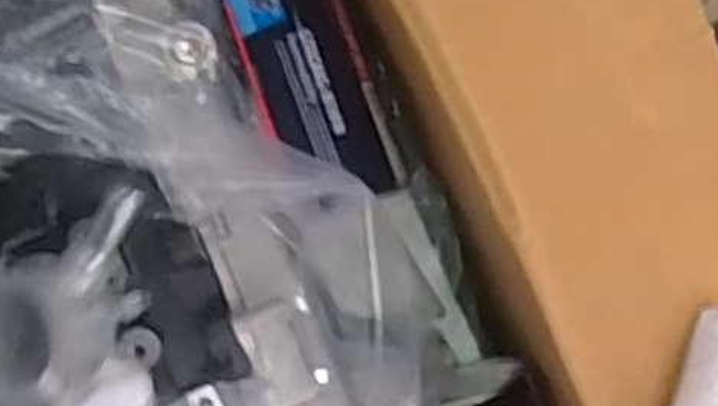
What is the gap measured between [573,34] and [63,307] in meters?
0.256

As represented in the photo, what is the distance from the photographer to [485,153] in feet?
1.346

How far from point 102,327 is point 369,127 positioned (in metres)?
0.169

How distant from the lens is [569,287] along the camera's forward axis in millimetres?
432

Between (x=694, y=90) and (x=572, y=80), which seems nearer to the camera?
(x=572, y=80)

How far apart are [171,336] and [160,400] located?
0.107 feet

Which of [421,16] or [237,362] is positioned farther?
[237,362]

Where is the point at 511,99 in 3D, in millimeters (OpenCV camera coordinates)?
(60, -41, 424)

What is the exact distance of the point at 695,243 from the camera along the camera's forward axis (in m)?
0.527

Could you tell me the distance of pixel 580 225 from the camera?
447 millimetres

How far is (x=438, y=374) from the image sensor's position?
1.907ft

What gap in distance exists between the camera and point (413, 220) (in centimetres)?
58.4

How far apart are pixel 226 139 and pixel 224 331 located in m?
0.094

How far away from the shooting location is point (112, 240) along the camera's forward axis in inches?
17.19

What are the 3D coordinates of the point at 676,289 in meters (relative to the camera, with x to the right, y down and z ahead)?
(0.145, 0.039, 0.498)

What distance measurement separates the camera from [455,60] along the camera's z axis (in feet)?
1.337

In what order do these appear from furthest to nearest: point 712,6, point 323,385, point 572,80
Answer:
point 712,6 → point 323,385 → point 572,80

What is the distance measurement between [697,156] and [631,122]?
56 mm

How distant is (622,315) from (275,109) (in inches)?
7.58

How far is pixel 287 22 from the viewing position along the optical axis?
51.6cm

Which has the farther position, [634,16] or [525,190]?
[634,16]

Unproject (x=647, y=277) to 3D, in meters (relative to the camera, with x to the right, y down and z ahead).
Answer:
(0.127, 0.032, 0.481)

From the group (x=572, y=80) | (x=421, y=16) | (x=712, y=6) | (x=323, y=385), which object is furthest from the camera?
(x=712, y=6)
